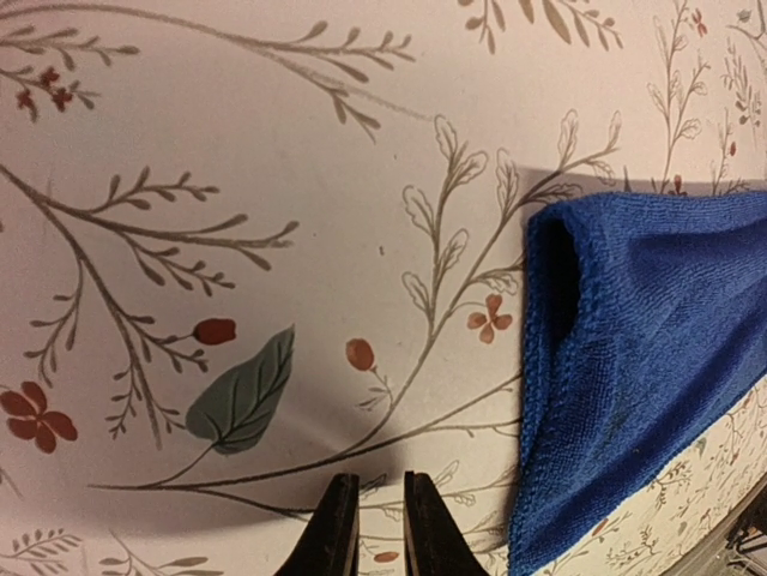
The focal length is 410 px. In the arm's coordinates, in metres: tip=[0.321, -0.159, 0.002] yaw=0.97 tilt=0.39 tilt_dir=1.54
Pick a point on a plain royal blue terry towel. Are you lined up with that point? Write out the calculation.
Plain royal blue terry towel: pixel (645, 324)
Spot straight below the gripper: (376, 481)
Offset right in the picture ≈ 0.079 m
Offset up in the picture ≈ 0.036 m
Picture right, in the arm's axes = (cos(yaw), sin(yaw)) = (cos(0.97), sin(0.97)) = (0.565, 0.825)
Picture up, in the arm's axes = (-sin(yaw), cos(yaw)) = (-0.825, 0.565)
Move = offset right · picture right + offset up · picture up = 0.079 · (0.565, 0.825) + 0.036 · (-0.825, 0.565) = (0.015, 0.086) m
New position = tip + move = (0.321, -0.159) + (0.015, 0.086) = (0.336, -0.073) m
Length of the move = √(0.015² + 0.086²) = 0.087 m
Lined up (within 0.02 m)? 0.087 ≥ 0.02, so no
